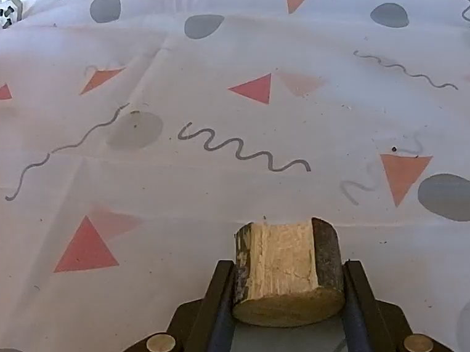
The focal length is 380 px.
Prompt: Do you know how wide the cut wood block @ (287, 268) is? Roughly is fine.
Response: 3 centimetres.

